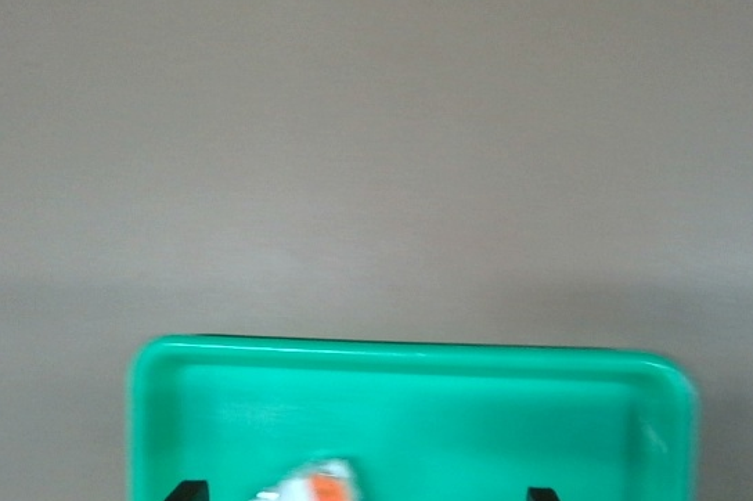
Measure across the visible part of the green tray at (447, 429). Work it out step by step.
Real size: about 33.7 cm
Edges: (132, 488), (692, 488)
Size in pixels = 692 - 132 = 560 px
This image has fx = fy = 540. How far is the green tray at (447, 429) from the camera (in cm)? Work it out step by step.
Distance = focal length * real size / size in pixels = 540 * 33.7 / 560 = 32.5 cm
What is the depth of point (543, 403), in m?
0.329
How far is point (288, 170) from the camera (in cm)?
34.1
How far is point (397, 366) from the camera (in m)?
0.333
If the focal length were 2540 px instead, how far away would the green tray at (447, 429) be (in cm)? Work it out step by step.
Distance = focal length * real size / size in pixels = 2540 * 33.7 / 560 = 152.9 cm
